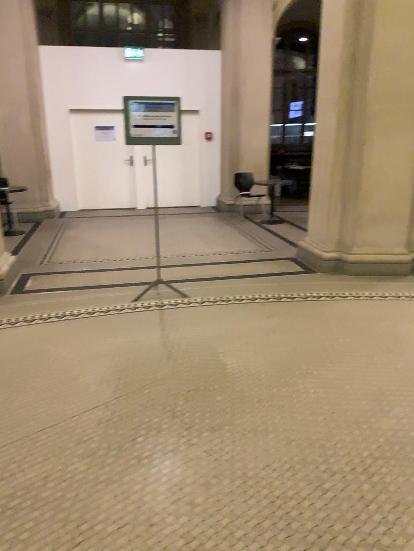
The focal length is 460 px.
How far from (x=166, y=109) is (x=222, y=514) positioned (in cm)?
328

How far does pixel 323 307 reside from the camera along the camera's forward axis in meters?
4.09

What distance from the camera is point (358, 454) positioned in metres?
2.19

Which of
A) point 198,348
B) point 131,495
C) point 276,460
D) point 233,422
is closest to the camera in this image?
point 131,495

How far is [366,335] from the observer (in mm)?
3494

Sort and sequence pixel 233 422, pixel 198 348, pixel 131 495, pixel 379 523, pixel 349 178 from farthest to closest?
pixel 349 178, pixel 198 348, pixel 233 422, pixel 131 495, pixel 379 523

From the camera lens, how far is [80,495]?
1.96m

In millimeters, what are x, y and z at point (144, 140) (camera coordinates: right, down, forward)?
(-547, -1151, 4039)

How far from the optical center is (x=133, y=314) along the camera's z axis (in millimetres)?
3971

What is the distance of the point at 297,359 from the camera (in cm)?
314

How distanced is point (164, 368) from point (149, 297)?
1.40 metres

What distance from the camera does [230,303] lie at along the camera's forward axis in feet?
13.8

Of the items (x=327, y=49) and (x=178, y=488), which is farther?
(x=327, y=49)

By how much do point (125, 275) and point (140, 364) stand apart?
197 cm

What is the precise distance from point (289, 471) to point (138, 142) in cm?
298

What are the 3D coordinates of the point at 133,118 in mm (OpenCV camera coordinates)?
(-629, -1315, 3957)

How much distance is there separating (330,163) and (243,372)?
286cm

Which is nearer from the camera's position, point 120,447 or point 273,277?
point 120,447

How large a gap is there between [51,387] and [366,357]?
82.5 inches

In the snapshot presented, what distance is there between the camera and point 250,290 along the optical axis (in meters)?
4.50

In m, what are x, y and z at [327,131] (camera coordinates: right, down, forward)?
(1.29, -1.47, 4.82)

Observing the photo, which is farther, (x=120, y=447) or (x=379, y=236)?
(x=379, y=236)

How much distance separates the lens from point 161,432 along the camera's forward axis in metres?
2.38
